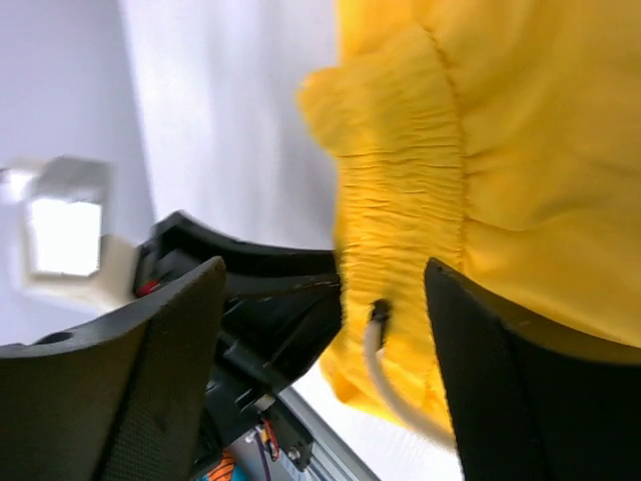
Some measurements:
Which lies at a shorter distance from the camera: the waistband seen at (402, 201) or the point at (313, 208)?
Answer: the waistband seen at (402, 201)
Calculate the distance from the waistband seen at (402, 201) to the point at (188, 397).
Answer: 12.9 cm
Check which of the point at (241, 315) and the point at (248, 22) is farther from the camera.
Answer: the point at (248, 22)
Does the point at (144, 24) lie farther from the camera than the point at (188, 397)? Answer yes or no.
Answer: yes
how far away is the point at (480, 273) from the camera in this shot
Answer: 17.3 cm
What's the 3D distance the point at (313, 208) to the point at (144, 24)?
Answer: 29.8 cm
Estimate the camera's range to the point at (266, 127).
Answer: 30.7 cm
